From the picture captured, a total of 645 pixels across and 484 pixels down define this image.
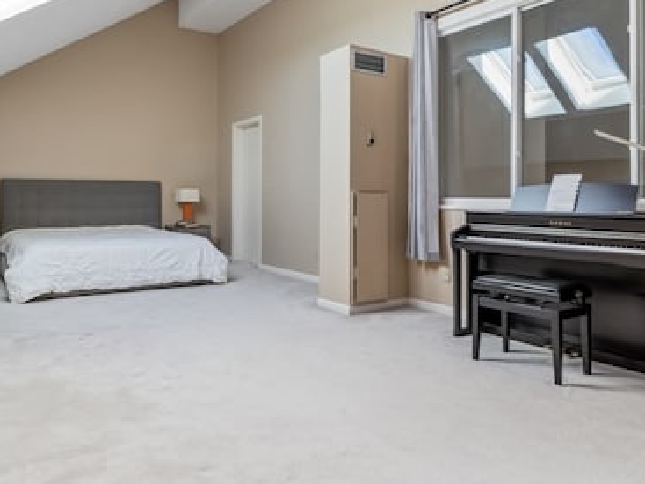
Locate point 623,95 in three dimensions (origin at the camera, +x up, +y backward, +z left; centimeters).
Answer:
(86, -348, -176)

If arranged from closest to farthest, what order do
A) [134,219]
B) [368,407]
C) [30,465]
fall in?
[30,465]
[368,407]
[134,219]

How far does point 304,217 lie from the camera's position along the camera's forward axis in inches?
253

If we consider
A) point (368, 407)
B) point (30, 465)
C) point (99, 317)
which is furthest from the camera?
point (99, 317)

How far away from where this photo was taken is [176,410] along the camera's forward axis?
8.00 feet

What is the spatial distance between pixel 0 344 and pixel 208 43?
5.70 metres

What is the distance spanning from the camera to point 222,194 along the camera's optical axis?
8.07 metres

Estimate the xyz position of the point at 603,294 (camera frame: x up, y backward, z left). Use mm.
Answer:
(-287, -3279, -1542)

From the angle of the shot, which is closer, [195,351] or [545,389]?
[545,389]

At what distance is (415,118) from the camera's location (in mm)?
4549

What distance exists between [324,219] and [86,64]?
4319 mm

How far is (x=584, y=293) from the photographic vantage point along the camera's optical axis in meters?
3.07

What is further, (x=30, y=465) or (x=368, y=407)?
(x=368, y=407)

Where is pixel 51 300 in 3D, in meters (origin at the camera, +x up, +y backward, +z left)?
(-0.49, -4.92, 2.30)

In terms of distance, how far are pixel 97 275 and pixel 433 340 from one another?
305cm

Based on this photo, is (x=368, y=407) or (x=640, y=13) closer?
(x=368, y=407)

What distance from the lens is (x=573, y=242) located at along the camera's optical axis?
10.2 feet

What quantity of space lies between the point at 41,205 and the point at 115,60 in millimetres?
2055

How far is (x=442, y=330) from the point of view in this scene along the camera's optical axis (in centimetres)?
402

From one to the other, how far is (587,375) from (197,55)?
21.8 ft

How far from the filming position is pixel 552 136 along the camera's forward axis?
3995 millimetres

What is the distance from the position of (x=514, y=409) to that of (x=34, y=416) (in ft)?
6.51

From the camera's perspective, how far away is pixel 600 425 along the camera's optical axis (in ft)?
7.77
